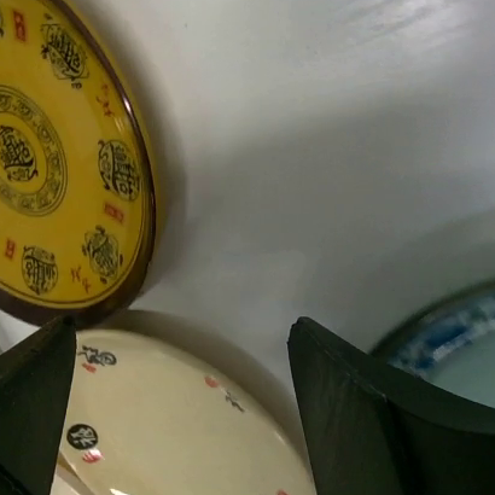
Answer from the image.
Operator: Which is it in the photo: is the cream plate at x=178, y=450 up or down from the amber-yellow plate at x=6, y=124? Format: JSON
Robot: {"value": "down"}
Operator: right or left: where does the cream plate at x=178, y=450 have to go to get to the amber-yellow plate at x=6, y=124? Format: JSON
Robot: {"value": "left"}
